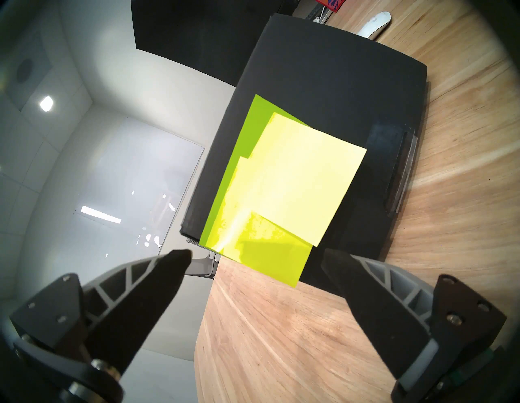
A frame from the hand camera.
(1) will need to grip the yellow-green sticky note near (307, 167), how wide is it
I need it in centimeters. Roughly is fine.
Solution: Somewhere near 8 centimeters.
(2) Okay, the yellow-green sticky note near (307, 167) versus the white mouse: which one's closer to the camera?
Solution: Going with the yellow-green sticky note.
